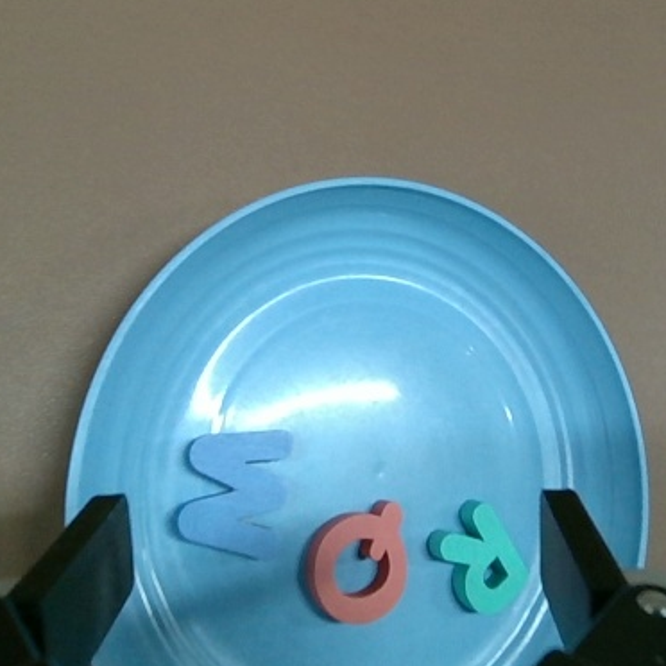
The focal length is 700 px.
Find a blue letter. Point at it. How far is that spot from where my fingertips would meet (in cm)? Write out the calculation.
Where the fingertips would meet: pixel (337, 500), depth ≈ 16.4 cm
Blue letter: pixel (213, 521), depth ≈ 20.6 cm
Ahead = object depth − fingertip depth = 20.6 − 16.4 = 4.2 cm
Right of the fingertips ≈ -4.0 cm
Down from the fingertips ≈ 2.2 cm
Total distance = √(ahead² + right² + down²) = √(4.2² + (-4.0)² + 2.2²) = 6.2 cm
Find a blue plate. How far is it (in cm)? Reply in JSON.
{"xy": [376, 321], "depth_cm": 24.9}
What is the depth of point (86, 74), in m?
0.23
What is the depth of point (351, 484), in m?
0.23
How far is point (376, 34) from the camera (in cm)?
28.9
